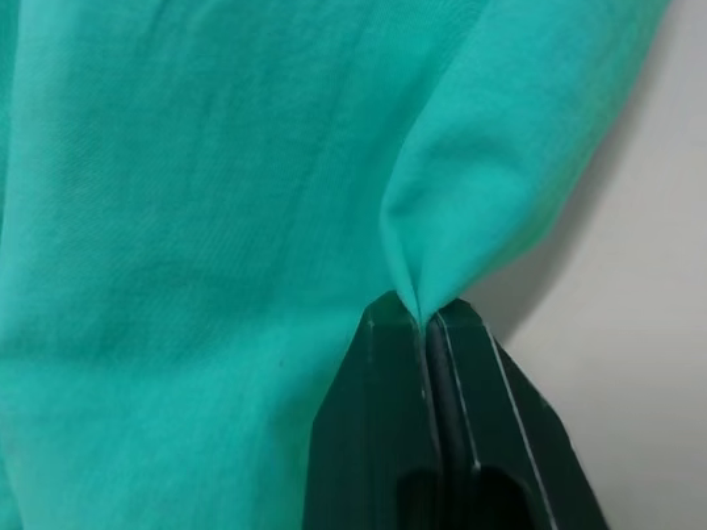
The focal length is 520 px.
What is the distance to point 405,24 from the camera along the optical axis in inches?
3.39

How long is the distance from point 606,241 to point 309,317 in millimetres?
55

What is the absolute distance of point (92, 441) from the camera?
0.085 m

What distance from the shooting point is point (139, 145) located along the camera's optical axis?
8.2cm

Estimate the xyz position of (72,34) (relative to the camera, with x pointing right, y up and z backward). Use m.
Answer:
(-0.042, 0.034, -0.076)

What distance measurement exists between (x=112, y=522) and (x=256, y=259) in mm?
48

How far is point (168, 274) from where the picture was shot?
8.8 cm

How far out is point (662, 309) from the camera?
0.092 meters

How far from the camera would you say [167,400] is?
8.8cm

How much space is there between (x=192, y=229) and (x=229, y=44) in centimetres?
3.1

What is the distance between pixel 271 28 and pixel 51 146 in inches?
1.55

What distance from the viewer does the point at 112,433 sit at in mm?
86

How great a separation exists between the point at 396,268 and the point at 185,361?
1.58 inches

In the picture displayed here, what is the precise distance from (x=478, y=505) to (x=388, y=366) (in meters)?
0.020

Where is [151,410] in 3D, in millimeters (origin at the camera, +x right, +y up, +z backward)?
(-34, -25, -87)

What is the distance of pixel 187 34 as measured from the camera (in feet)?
0.258

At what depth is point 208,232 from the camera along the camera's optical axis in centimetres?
8.9

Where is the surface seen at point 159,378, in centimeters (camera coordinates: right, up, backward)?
(-3.4, -2.0, -8.9)
